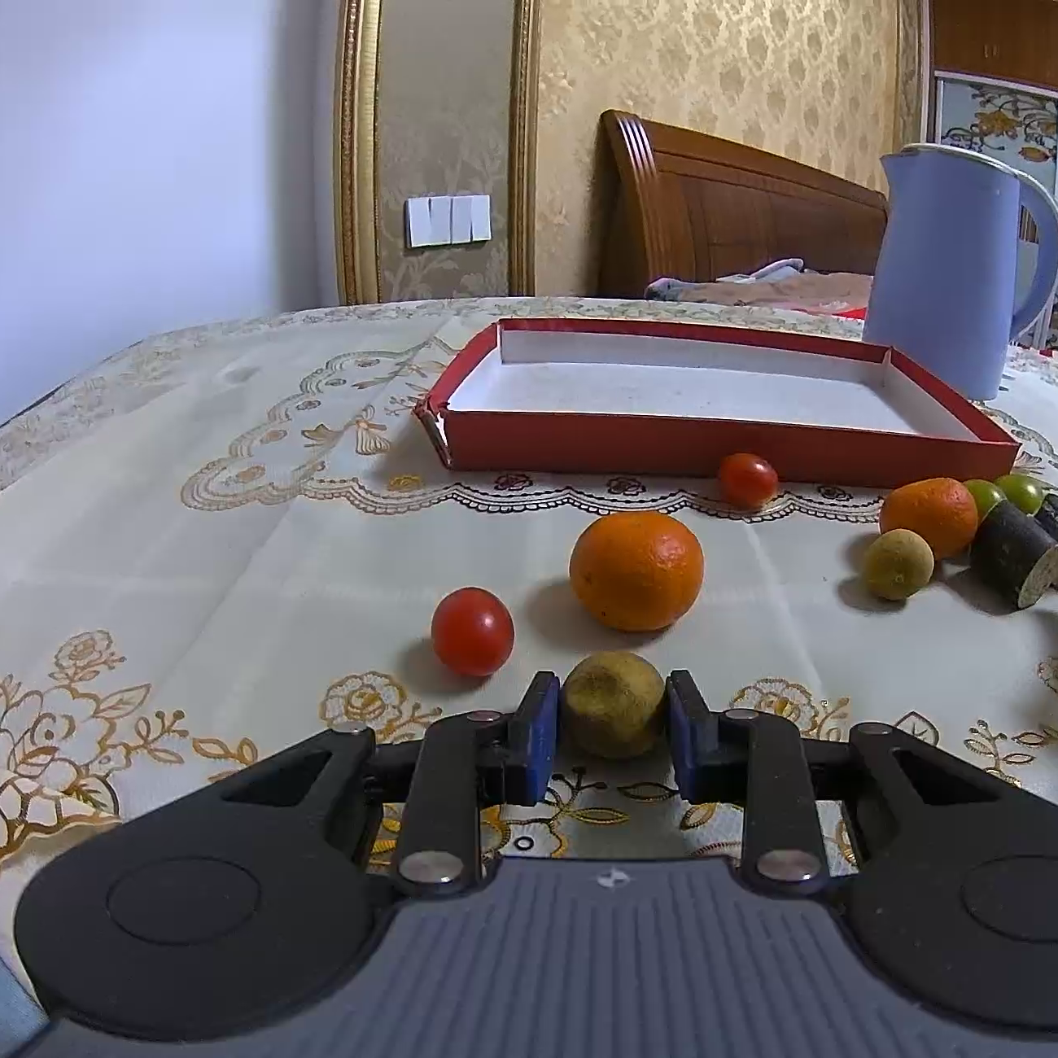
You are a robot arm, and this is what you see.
1. If the left half of the photo were blacked out, could you still see the part of the empty red tray @ x=699, y=389?
Yes.
2. To touch the red tomato @ x=473, y=631, would the camera have to travel farther than the small tomato @ x=748, y=478 is from it?
No.
3. Which side edge of the image does the small tomato @ x=748, y=478 fail to be nearer to than the red tomato @ x=473, y=631, right or left?
Left.
4. From the camera, which is not to the right of the other, the red tomato @ x=473, y=631 or the small tomato @ x=748, y=478?
The red tomato.
